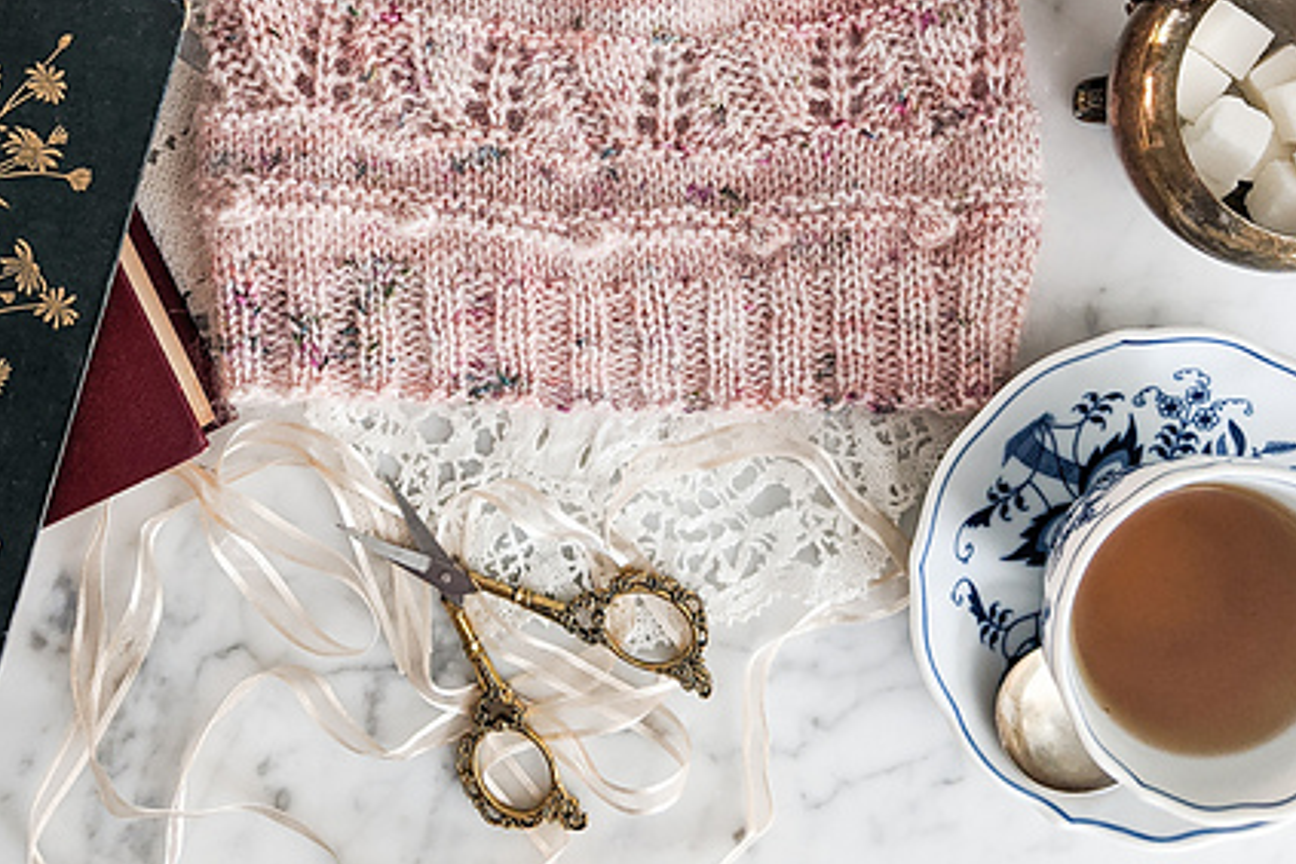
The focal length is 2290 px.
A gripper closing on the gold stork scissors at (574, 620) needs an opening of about 6.2 centimeters.
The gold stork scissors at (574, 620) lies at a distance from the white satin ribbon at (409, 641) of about 4.6 centimeters.
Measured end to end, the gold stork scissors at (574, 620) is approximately 10.7 centimeters.
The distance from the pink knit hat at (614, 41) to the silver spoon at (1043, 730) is 21.7 centimeters.
